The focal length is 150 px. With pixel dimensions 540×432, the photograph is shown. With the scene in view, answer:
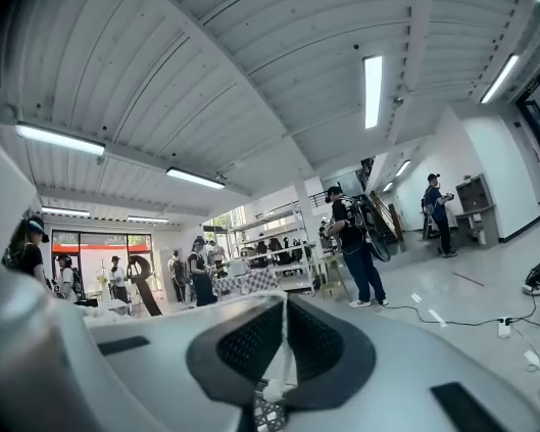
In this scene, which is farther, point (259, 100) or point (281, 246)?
point (281, 246)

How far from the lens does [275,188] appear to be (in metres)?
4.228

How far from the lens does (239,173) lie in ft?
11.430

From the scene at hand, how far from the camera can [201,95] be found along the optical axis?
1542 millimetres

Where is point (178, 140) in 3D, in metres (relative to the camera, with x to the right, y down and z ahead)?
(-1.442, -1.163, 2.118)

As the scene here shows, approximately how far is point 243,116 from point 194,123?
0.698 meters

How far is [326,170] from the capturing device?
360.3 centimetres

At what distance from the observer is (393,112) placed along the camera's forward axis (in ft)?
6.760

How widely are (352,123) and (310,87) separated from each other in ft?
3.988

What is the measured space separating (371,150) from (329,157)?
1048 millimetres

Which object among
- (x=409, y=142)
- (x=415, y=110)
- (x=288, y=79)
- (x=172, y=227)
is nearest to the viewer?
(x=288, y=79)

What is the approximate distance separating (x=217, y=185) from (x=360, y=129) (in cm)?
310.7

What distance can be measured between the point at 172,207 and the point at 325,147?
4.426 m

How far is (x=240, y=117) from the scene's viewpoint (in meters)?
2.022

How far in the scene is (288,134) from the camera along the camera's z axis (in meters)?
2.278

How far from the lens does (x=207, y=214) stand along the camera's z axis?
509.4 centimetres

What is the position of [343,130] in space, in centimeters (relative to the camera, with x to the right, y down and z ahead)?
(137.8, -167.2, 254.7)

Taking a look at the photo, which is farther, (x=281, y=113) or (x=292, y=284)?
(x=292, y=284)

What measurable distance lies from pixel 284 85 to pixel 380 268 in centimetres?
409.5

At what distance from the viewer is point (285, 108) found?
199.0cm

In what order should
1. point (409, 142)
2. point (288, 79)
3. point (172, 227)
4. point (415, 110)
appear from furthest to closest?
point (172, 227) > point (409, 142) > point (415, 110) > point (288, 79)

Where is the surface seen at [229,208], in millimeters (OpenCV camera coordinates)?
(-1304, -229, 4888)

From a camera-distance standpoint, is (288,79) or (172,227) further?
(172,227)
